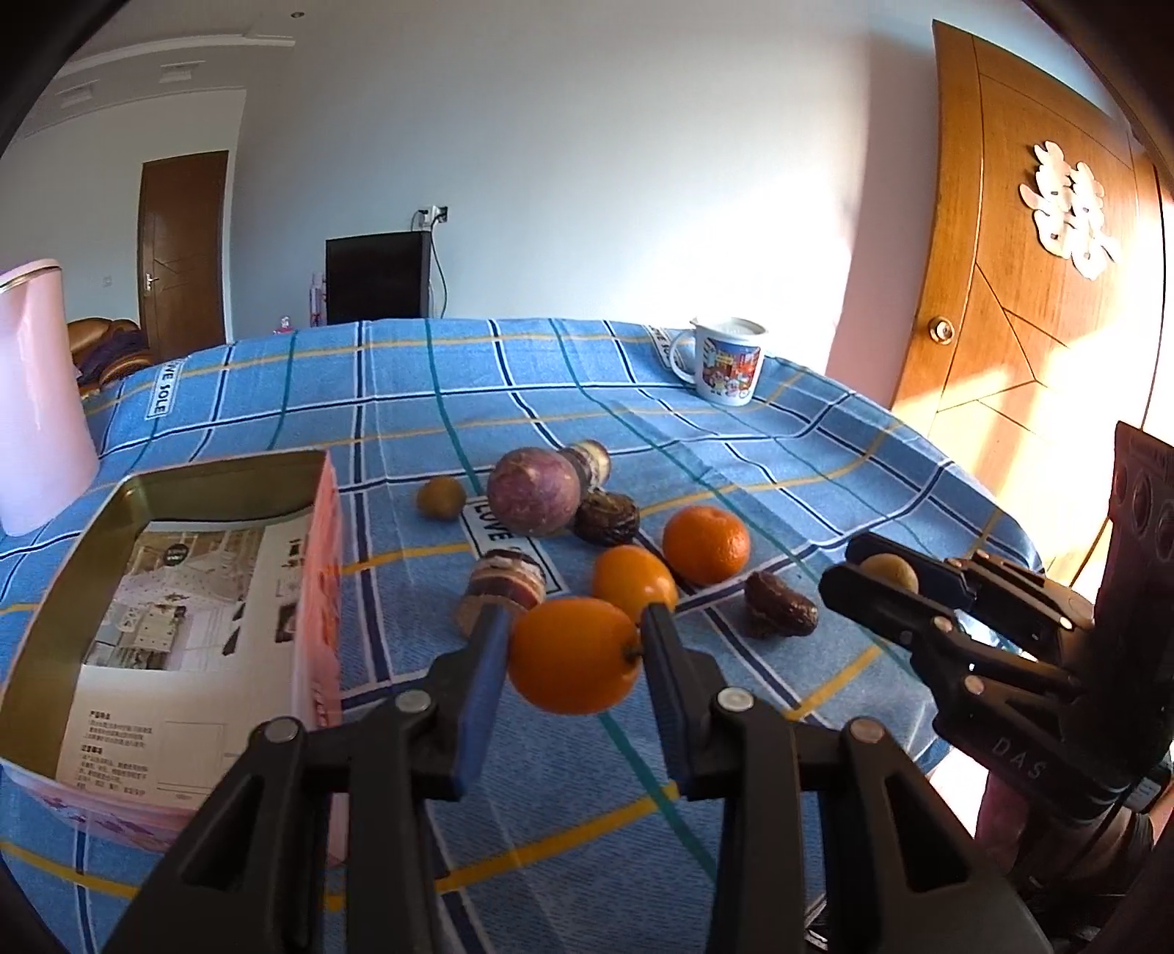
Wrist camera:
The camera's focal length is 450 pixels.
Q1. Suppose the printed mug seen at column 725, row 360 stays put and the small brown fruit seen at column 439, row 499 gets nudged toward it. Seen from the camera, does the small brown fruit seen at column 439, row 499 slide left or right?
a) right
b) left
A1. a

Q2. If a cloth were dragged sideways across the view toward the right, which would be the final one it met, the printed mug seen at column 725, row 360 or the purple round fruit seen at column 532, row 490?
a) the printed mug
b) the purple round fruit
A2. a

